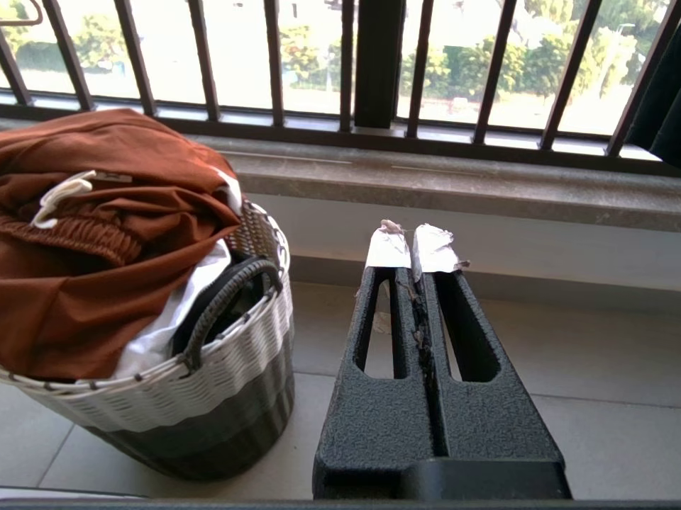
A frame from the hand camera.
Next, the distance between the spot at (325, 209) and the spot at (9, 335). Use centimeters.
The distance is about 57.6 cm.

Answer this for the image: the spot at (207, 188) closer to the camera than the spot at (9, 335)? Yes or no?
no

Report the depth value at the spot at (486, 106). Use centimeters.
I'd say 84.1 cm.

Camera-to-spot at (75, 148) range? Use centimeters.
About 52.4 cm.

